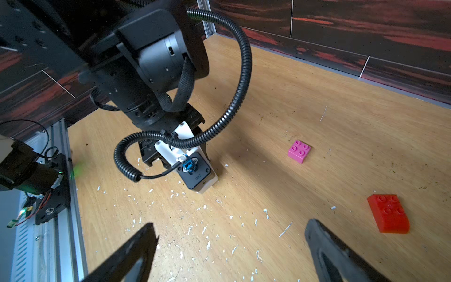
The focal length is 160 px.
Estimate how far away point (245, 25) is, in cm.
61.9
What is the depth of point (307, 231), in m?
0.093
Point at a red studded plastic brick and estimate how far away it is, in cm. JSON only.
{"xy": [392, 220], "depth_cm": 22.3}
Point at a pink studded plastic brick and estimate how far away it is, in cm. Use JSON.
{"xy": [298, 152], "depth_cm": 31.1}
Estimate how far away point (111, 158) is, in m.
0.442
